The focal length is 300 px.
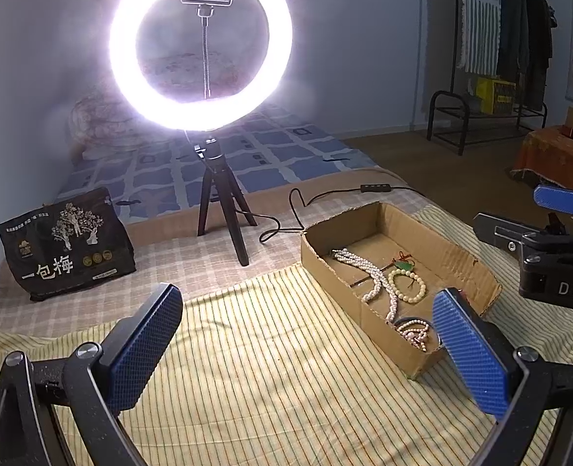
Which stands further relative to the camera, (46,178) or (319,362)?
(46,178)

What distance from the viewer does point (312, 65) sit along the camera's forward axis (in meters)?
1.621

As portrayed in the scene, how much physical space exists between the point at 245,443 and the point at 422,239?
378 mm

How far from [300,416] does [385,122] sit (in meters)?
2.119

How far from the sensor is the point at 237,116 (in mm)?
421

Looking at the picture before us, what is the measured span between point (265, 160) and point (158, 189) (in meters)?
0.330

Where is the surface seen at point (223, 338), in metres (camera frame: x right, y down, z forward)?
(-0.081, 0.136, 0.368)

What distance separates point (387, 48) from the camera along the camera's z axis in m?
1.689

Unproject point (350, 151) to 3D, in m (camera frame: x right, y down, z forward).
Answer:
(0.200, -0.254, 0.913)

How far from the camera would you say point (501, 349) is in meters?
0.067

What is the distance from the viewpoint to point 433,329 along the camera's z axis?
0.345m

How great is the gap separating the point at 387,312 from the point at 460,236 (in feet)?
0.786

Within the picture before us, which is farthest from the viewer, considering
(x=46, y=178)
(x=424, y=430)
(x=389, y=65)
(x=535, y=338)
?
(x=389, y=65)

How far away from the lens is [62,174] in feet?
2.881

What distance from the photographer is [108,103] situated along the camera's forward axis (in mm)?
910

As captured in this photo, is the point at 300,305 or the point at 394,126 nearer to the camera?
the point at 300,305

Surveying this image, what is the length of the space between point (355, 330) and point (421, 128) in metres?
2.226

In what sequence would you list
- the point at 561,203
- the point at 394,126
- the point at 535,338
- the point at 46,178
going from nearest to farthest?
the point at 561,203, the point at 535,338, the point at 46,178, the point at 394,126

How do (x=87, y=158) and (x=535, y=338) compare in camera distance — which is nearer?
(x=535, y=338)

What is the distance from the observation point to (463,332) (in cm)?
8.4

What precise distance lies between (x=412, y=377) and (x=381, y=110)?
2.020m

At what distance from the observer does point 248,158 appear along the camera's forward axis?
911mm

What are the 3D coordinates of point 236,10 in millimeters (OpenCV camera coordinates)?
(-75, -306, 334)
